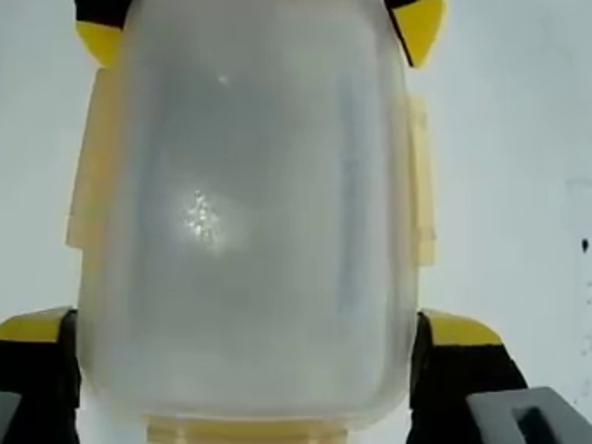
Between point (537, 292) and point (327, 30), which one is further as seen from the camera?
point (537, 292)

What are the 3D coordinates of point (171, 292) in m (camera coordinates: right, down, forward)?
(-0.037, 0.022, 0.106)

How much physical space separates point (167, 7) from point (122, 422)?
0.197 metres

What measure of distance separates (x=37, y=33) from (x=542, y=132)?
0.373m

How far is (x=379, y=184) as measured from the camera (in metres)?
0.121

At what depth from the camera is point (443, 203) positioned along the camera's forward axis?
8.20 inches

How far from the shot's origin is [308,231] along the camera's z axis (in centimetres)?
11.6

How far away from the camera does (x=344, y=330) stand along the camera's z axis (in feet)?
0.367

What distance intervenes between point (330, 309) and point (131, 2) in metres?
0.131

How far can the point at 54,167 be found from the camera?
0.162 meters

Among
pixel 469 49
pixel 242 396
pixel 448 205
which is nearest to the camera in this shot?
pixel 242 396

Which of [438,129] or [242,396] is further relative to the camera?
[438,129]

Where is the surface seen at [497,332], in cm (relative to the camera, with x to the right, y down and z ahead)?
(13.2, 7.6, 20.8)

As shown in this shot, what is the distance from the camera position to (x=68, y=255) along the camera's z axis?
0.161 m

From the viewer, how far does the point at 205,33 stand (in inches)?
4.63

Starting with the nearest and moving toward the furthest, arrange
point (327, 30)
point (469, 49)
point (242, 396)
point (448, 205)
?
1. point (242, 396)
2. point (327, 30)
3. point (448, 205)
4. point (469, 49)

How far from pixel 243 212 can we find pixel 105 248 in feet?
0.150

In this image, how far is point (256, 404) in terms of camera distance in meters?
0.103

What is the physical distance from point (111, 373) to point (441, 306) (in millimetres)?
174

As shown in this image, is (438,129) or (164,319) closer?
(164,319)

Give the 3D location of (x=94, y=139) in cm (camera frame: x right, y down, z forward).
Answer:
(-6.6, -2.6, 10.6)

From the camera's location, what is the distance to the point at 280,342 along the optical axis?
0.108 meters

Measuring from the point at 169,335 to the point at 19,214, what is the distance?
12.6 centimetres
